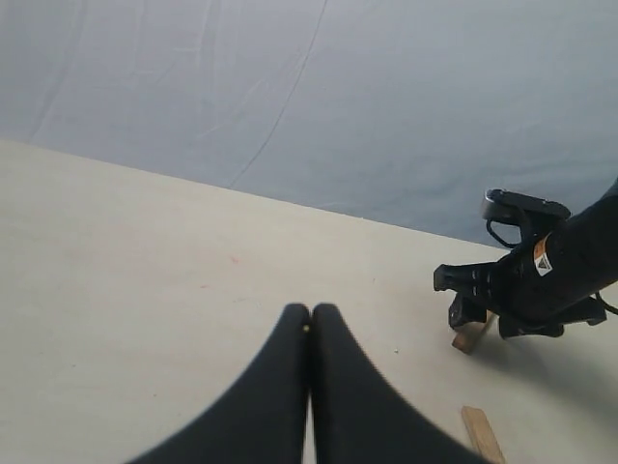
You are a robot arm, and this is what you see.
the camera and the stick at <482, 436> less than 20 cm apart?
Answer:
no
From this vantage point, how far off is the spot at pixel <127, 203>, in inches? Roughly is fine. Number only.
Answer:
23
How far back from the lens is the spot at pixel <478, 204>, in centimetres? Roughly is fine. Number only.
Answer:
84
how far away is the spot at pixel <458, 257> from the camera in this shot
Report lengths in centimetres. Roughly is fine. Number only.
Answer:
67
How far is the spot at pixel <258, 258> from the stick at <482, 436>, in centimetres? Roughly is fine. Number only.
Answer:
28
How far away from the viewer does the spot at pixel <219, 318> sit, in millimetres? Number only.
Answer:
437
